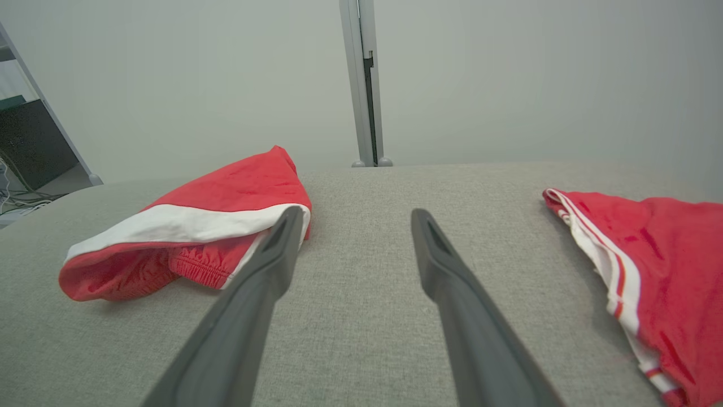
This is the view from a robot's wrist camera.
Prompt: Order point (593, 104) and point (494, 323) by distance to the camera: which is closest?
Response: point (494, 323)

Prompt: I'd like to know the distance between point (370, 196) and point (170, 154). (in inches)
Response: 30.3 inches

Prompt: How far is point (541, 175) from where the picture was taken (inches)?
Response: 13.9 inches

Prompt: How far does the camera sit from point (370, 196) (inches)?
Response: 13.5 inches

